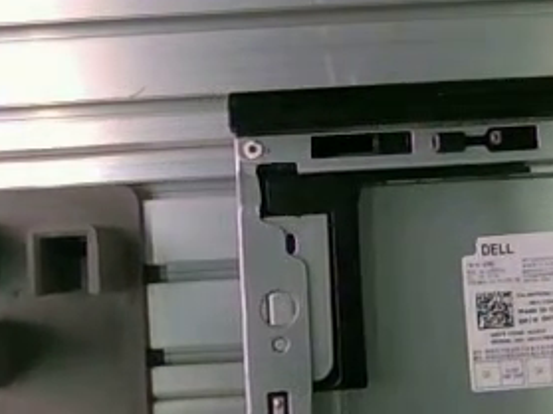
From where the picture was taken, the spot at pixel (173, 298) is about 374 mm away.
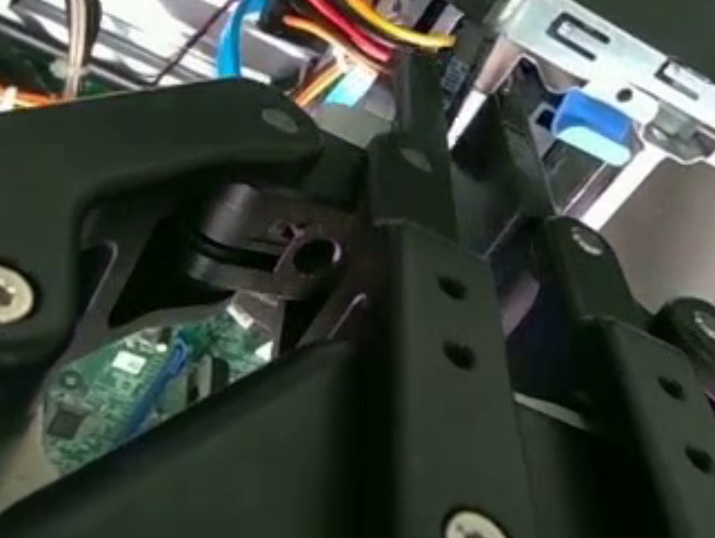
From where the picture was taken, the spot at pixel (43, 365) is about 70 mm away.
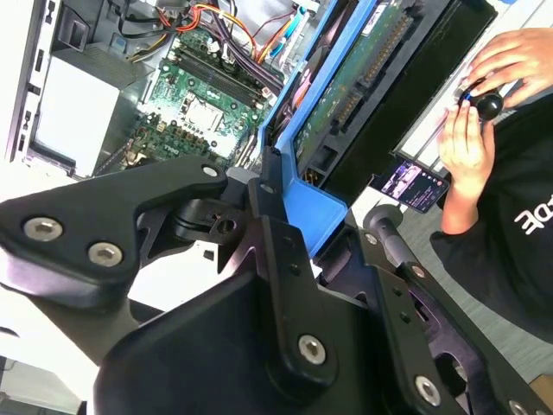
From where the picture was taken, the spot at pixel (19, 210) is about 66 mm away.
